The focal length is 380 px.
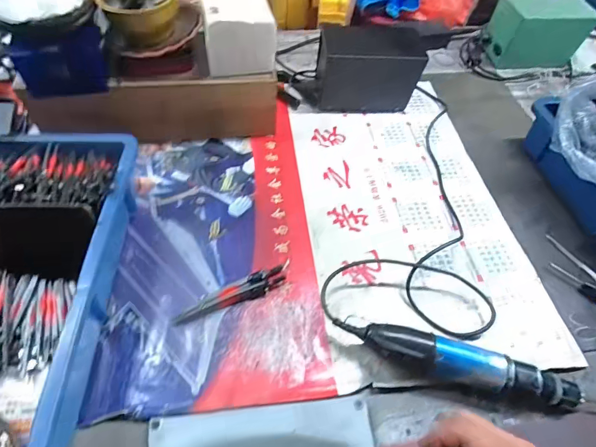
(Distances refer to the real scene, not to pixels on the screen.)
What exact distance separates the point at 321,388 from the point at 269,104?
1.317 ft

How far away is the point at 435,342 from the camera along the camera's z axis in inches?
14.73

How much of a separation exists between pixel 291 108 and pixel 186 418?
0.497 m

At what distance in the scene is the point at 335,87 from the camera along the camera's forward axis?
65.0 centimetres

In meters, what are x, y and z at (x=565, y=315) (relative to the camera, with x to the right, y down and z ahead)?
(0.313, 0.107, 0.447)

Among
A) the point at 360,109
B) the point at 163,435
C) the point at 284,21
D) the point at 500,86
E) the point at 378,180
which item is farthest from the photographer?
the point at 284,21

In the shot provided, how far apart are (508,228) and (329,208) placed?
0.809 feet

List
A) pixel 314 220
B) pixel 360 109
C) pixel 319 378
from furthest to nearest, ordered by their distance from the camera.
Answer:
pixel 360 109 > pixel 314 220 > pixel 319 378

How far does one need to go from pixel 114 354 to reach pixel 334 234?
0.288m

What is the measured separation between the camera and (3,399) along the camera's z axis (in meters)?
0.361

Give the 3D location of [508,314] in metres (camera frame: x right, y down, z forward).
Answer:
(0.245, 0.106, 0.445)

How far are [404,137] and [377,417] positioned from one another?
1.428 ft

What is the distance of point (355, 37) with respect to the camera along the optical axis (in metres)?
0.617

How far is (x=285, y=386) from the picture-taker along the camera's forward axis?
1.236 feet

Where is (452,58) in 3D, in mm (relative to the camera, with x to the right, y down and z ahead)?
(321, -343, 796)

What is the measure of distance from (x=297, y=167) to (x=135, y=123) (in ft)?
0.827

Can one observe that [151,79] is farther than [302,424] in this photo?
Yes

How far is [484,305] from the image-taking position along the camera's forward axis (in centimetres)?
44.2

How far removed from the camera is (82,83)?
48.5 cm

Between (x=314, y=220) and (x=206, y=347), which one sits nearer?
(x=206, y=347)

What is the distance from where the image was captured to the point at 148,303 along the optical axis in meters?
0.426

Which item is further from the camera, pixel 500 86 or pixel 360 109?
pixel 500 86

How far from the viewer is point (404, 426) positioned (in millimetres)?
367
